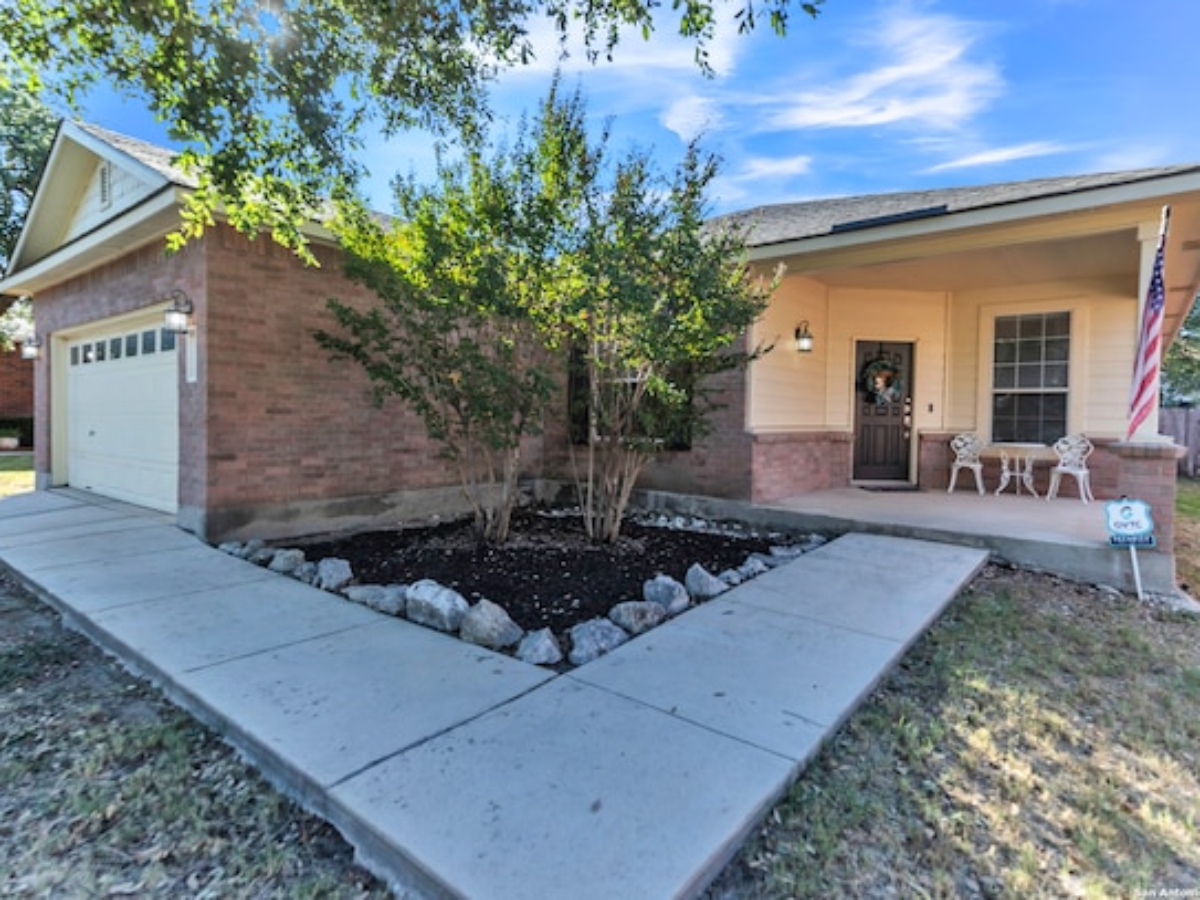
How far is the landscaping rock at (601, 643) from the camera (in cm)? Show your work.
Endpoints: (568, 661), (626, 632)
Physical size: about 38.0 cm
Size in the image = sqrt((626 - 568)^2 + (661 - 632)^2) = 65 px
Focal length: about 600 px
Distance = focal length * physical size / size in the image = 600 * 38.0 / 65 = 350.8 cm
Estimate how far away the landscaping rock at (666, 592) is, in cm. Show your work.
Endpoints: (645, 581), (688, 606)
Physical size: about 35.4 cm
Size in the image = sqrt((688 - 645)^2 + (606 - 581)^2) = 50 px
Distance = focal length * physical size / size in the image = 600 * 35.4 / 50 = 424.8 cm
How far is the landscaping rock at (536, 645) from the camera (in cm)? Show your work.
Endpoints: (515, 654), (563, 654)
Physical size: about 27.4 cm
Size in the image = 563 - 515 = 48 px
Distance = focal length * physical size / size in the image = 600 * 27.4 / 48 = 342.5 cm
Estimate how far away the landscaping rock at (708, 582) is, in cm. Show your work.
Endpoints: (687, 569), (723, 593)
Physical size: about 32.4 cm
Size in the image = sqrt((723 - 687)^2 + (593 - 569)^2) = 43 px
Distance = focal length * physical size / size in the image = 600 * 32.4 / 43 = 452.1 cm
